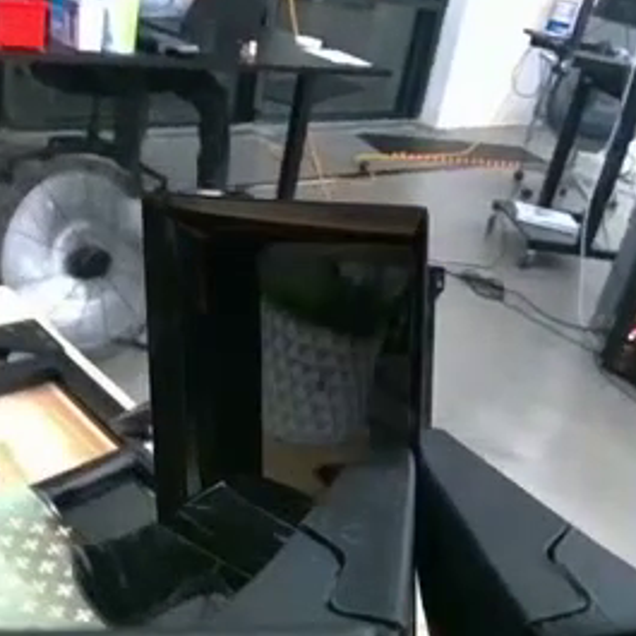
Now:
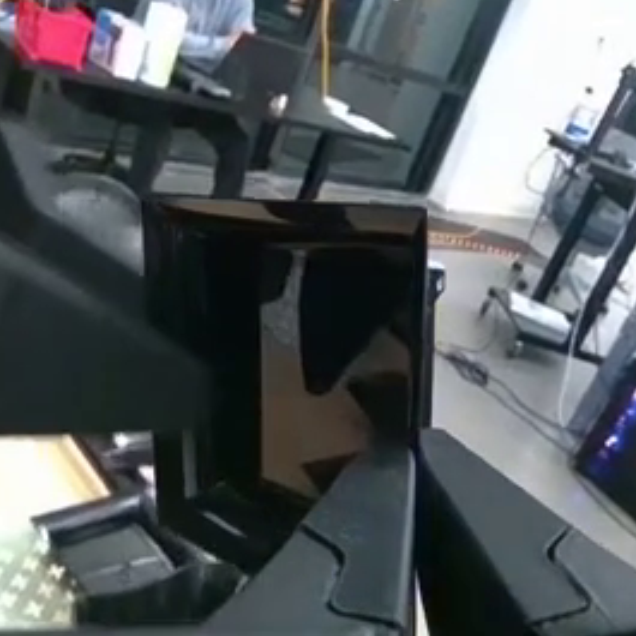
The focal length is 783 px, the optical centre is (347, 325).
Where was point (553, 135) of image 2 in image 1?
[533, 35]
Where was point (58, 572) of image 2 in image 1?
[66, 531]
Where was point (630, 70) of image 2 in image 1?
out of view
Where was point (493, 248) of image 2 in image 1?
[492, 161]
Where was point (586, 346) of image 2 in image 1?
[597, 244]
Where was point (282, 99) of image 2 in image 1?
[251, 46]
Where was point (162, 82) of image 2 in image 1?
[128, 49]
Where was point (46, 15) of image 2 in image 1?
[0, 2]
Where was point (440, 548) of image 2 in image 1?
on the gripper
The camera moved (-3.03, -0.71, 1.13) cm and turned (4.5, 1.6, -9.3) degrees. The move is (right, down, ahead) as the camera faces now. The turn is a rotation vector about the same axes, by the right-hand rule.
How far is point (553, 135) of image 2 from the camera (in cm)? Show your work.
In image 1: (533, 35)
Lens distortion: small
With the camera's turn undone = (533, 35) rotated by (-4.5, -1.6, 9.3) degrees = (544, 135)
Parallax in x = 544 - 553 = -9 px, too small to triangulate
Depth: about 357.4 cm
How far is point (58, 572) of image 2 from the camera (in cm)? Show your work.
In image 1: (66, 531)
Lens distortion: small
With the camera's turn undone = (66, 531) rotated by (-4.5, -1.6, 9.3) degrees = (-1, 549)
Parallax in x = -1 - 58 = -59 px
Pixels from centre = -1 - 347 = -348 px
Depth = (focal length * move right - pixels from centre * move ahead) / parallax = (783 * (-3.03) - (-348) * 1.13) / (-59) = (-2372.49 - (-393.24)) / (-59) = -1979.25 / (-59) = 33.5 cm
